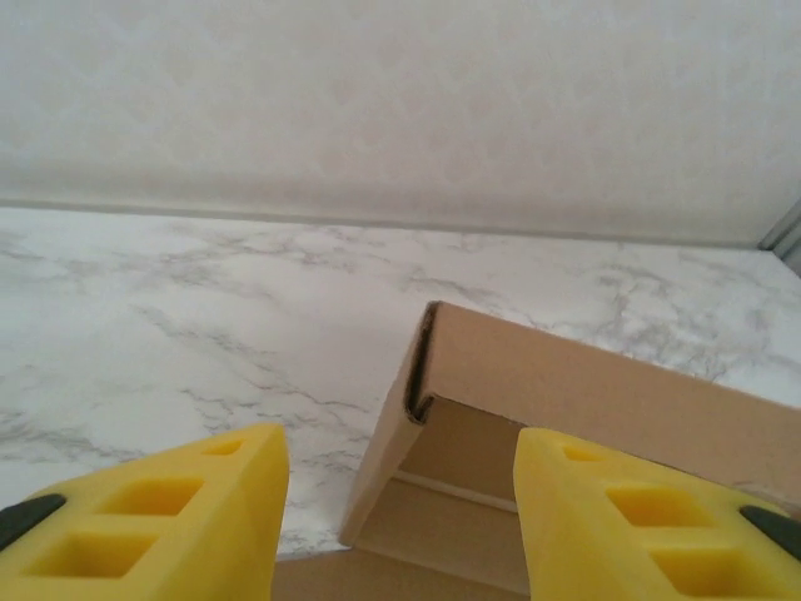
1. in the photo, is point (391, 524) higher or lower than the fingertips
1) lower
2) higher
1)
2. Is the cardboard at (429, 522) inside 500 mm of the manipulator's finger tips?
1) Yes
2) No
1)
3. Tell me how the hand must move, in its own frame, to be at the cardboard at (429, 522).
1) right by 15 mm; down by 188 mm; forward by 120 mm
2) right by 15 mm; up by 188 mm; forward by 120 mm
1)
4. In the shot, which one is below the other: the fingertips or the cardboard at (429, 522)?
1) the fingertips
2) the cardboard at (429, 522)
2)
